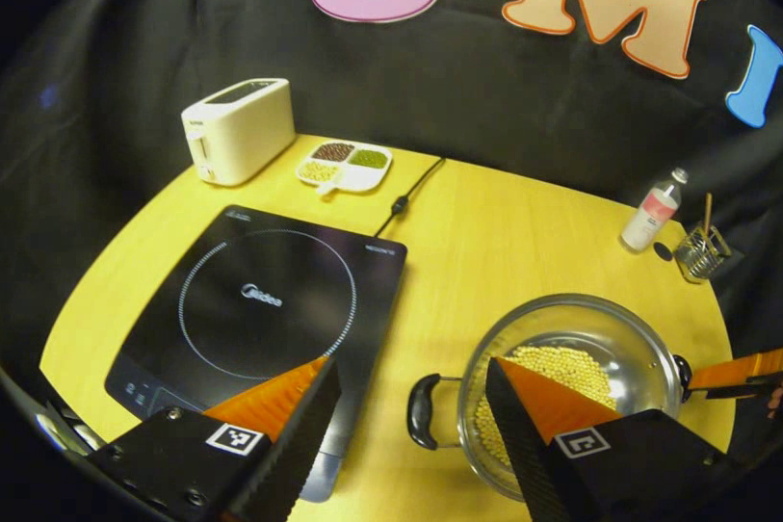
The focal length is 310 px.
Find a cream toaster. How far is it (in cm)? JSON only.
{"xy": [237, 130], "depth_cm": 40.3}
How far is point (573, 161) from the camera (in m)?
0.54
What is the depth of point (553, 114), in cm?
47.6
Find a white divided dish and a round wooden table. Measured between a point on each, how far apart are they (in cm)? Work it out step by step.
White divided dish: at (344, 166), depth ≈ 52.8 cm
Round wooden table: at (473, 248), depth ≈ 43.0 cm
Offset in the image plane ≈ 26.4 cm
Depth offset = 52.8 − 43.0 = 9.8 cm
Total distance = √(offset in the image plane² + depth offset²) = √(26.4² + 9.8²) = 28.2 cm
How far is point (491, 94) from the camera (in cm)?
48.0
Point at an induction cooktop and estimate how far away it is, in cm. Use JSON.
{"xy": [261, 316], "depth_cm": 25.8}
